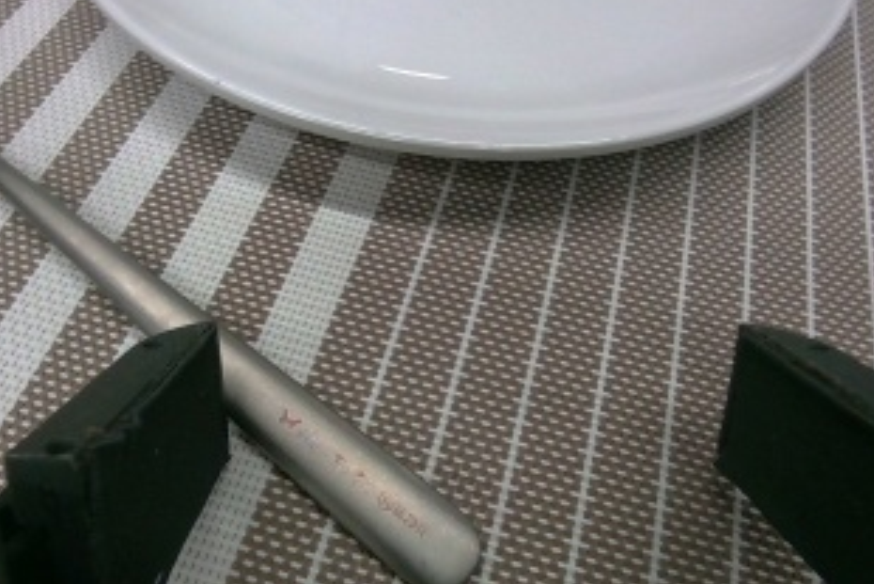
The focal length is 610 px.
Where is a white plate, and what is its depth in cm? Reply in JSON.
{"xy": [449, 66], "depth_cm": 14.1}
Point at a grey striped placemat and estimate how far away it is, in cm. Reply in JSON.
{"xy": [503, 306], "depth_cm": 11.7}
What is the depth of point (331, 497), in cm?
9.4
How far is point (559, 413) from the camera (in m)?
0.11
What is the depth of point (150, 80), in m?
0.14
